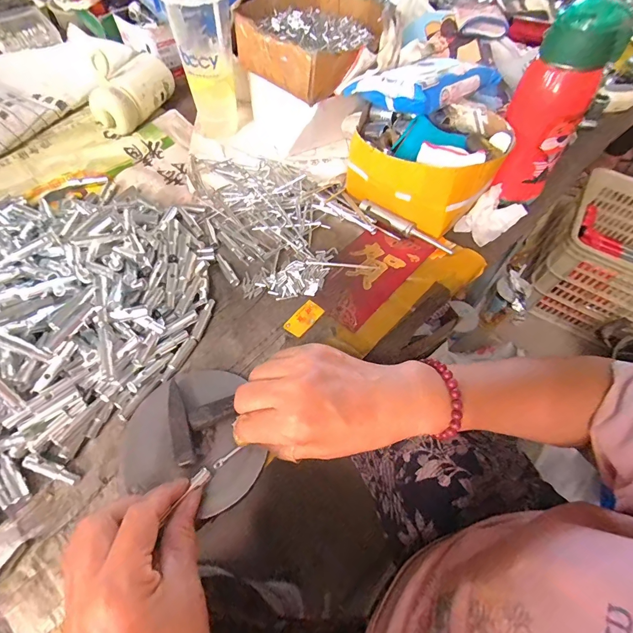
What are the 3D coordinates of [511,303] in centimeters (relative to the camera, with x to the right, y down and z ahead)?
(49.8, -3.4, 89.7)

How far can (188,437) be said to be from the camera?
0.963 feet

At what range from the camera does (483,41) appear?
21.13 inches

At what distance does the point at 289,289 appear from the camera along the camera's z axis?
0.409 meters

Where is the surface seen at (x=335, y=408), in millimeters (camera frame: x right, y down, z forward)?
(14, 64, 245)

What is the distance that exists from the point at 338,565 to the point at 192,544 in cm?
61.4

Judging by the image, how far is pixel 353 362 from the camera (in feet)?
0.905

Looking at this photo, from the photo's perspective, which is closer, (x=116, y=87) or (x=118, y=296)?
(x=118, y=296)

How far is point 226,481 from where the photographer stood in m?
0.291

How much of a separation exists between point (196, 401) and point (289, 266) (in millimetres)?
186

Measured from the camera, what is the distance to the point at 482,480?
42.0 centimetres

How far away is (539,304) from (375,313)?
2.932ft

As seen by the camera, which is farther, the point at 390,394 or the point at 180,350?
the point at 180,350

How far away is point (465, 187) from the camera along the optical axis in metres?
0.392

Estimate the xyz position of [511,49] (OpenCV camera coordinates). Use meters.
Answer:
(0.301, -0.413, 0.544)

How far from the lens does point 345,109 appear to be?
1.717 ft

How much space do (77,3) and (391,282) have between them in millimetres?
759

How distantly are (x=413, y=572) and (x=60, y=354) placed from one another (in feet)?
1.372

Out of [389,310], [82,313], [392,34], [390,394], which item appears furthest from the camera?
[392,34]

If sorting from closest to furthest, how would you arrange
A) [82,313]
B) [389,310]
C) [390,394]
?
[390,394]
[82,313]
[389,310]

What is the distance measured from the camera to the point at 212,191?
49.7cm

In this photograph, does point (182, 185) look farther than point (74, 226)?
Yes

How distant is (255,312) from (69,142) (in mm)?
443
